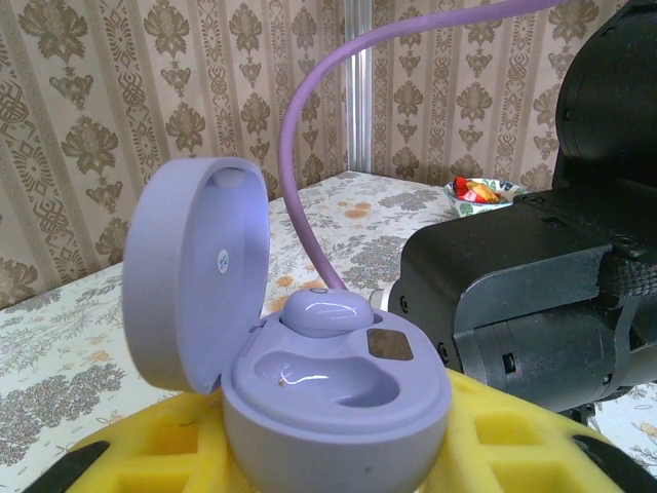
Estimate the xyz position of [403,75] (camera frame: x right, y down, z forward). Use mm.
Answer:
(149, -356, 826)

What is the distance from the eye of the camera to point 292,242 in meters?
0.596

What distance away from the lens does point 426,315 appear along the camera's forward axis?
0.127m

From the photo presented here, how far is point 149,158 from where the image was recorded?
57.4 cm

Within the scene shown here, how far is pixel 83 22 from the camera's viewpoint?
47.2cm

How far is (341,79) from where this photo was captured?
0.862 m

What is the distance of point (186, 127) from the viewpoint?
0.607 m

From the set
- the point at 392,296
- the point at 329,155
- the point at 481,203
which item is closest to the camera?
the point at 392,296

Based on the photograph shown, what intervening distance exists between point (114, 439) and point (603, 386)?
135mm

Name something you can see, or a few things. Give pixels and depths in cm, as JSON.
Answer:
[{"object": "seated lilac bud", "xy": [323, 311], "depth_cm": 8.4}]

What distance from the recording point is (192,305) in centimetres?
6.9

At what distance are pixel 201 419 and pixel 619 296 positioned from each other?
117mm

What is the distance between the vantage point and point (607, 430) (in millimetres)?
289

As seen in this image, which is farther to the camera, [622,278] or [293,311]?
[622,278]

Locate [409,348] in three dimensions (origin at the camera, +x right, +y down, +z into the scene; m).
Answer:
(0.015, 0.019, 0.077)

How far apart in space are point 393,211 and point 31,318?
0.532m

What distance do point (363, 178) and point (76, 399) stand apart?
26.46 inches

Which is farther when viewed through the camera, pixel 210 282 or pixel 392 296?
pixel 392 296
